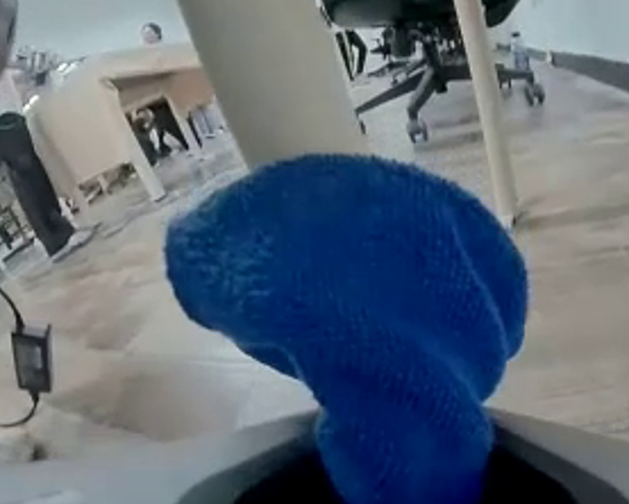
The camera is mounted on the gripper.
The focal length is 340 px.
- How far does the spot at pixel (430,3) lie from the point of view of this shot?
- 0.774 m.
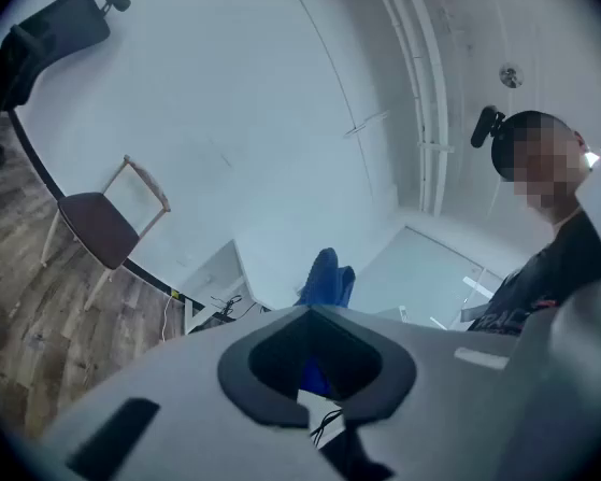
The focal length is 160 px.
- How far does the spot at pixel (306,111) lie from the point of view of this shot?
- 0.971 m.
